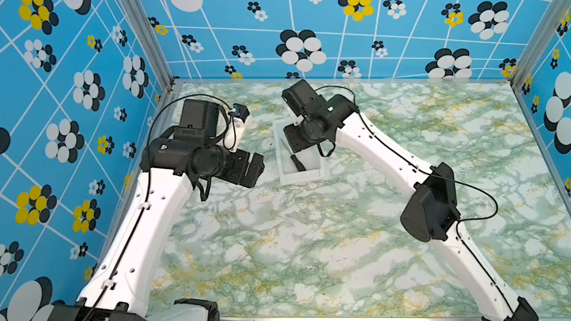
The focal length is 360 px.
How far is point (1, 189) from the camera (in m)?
0.633
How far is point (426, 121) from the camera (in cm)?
112.2
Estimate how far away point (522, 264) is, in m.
0.850
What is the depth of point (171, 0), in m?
1.038
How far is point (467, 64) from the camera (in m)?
1.213
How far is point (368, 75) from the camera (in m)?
1.262
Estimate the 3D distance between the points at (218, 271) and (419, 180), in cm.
53.1
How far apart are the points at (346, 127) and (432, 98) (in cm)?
61.4
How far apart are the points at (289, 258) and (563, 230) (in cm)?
67.6
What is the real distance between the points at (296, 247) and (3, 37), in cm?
71.5
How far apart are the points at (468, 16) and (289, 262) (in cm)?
85.1
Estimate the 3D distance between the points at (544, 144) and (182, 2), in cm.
115.4
